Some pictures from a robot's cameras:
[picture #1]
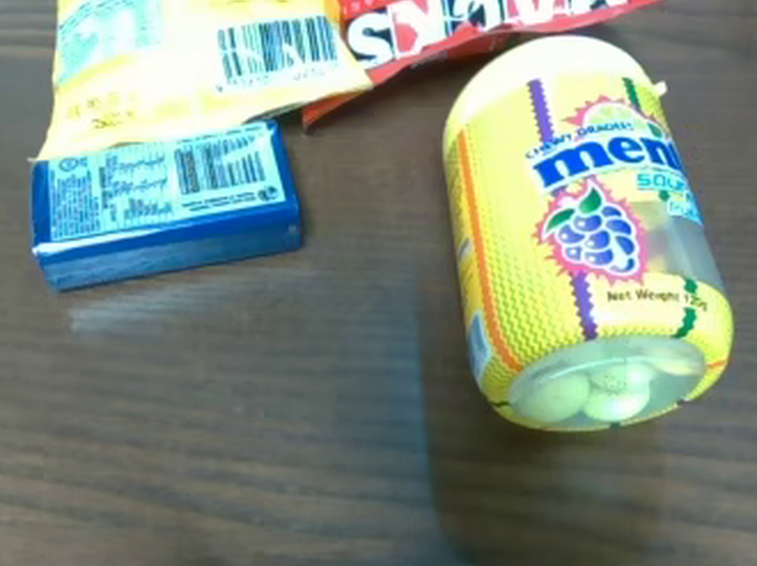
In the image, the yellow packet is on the left.
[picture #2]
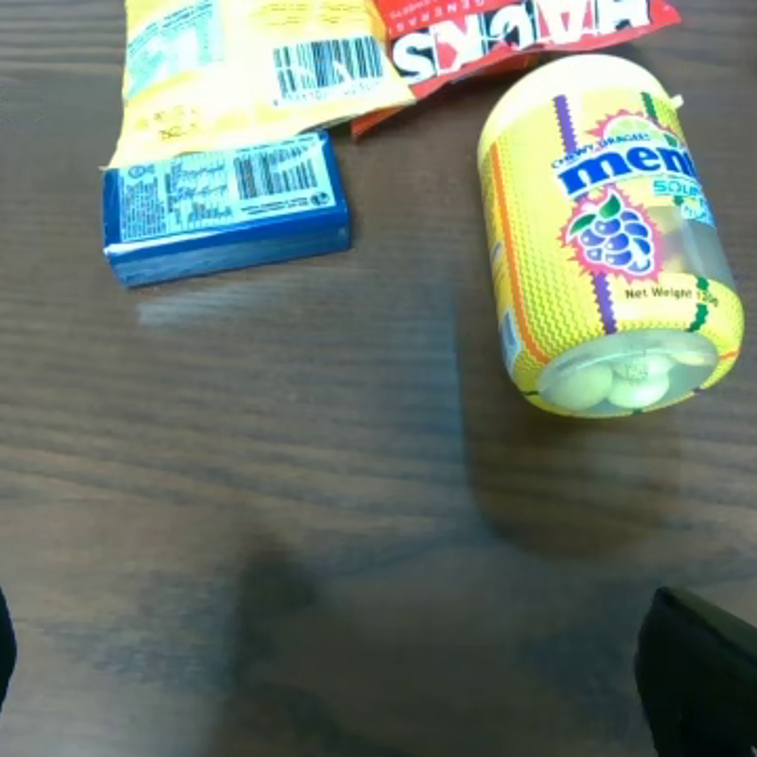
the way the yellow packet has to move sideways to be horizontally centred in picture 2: right.
